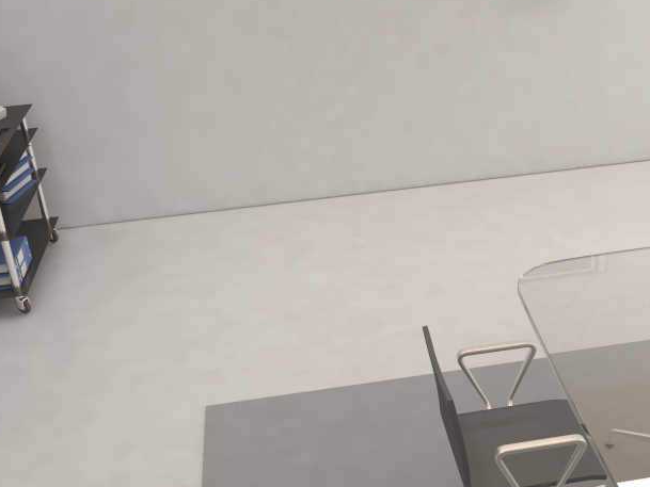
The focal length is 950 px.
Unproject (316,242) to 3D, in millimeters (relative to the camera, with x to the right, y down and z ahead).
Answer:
(-47, -7, 5586)

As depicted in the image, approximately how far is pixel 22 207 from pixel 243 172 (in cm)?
137

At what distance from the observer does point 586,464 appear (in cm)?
301

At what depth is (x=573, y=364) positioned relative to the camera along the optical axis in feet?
9.84

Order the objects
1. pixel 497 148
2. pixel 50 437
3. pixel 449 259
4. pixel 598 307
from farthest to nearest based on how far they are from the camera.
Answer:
1. pixel 497 148
2. pixel 449 259
3. pixel 50 437
4. pixel 598 307

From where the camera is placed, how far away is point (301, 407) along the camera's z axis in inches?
164

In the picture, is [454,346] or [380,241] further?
[380,241]

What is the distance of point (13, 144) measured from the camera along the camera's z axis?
544 cm

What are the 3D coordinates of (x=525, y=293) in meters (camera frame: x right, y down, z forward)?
(0.73, 0.18, 3.43)

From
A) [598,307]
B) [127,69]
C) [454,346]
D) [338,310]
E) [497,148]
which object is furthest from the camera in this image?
[497,148]

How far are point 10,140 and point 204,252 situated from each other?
4.10 ft

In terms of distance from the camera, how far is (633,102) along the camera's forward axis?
6.03m

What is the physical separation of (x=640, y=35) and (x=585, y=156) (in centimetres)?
86

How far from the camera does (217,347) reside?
15.3 ft

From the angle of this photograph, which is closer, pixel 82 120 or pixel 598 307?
pixel 598 307

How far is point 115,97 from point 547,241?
2685 millimetres

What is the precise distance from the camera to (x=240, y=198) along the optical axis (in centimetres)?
610

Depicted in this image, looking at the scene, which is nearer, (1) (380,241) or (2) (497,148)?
(1) (380,241)

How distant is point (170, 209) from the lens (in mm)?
6095

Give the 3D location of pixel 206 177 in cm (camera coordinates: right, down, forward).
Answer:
(-74, -42, 602)

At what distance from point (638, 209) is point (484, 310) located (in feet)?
4.88

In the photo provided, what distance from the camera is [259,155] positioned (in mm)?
5983

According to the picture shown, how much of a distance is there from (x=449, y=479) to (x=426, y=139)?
9.37 feet
